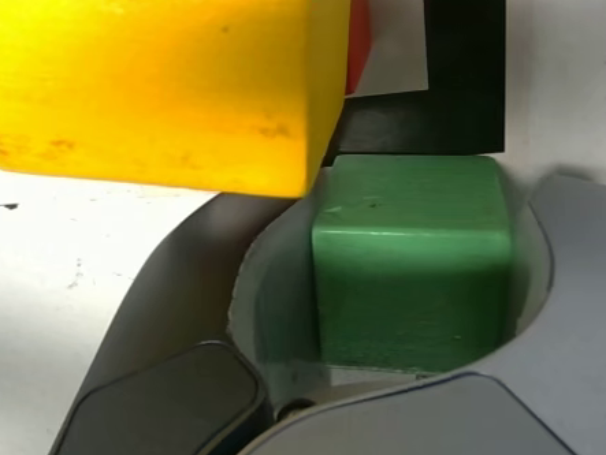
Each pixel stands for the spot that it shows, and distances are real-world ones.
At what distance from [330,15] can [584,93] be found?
0.283 ft

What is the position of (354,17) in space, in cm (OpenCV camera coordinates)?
(1.1, -4.4, 11.0)

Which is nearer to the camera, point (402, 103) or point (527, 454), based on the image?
point (527, 454)

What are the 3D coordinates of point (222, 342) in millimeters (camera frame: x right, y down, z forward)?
(-11, 16, 76)

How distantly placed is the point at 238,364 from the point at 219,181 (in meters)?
0.027

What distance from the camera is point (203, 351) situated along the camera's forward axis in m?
0.075

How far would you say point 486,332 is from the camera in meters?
0.111

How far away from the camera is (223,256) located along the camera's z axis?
9.2 cm

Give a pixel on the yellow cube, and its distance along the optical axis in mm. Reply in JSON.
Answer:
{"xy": [144, 30], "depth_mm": 54}

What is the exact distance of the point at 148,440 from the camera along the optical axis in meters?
0.064

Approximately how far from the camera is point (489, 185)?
0.385 ft

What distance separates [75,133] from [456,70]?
9.4cm

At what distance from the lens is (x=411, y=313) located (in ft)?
0.366

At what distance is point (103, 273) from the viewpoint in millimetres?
179

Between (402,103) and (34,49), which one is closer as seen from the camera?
(34,49)

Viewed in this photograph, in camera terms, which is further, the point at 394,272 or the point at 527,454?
the point at 394,272

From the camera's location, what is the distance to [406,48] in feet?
0.413

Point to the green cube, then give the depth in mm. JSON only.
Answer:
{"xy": [415, 260], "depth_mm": 105}
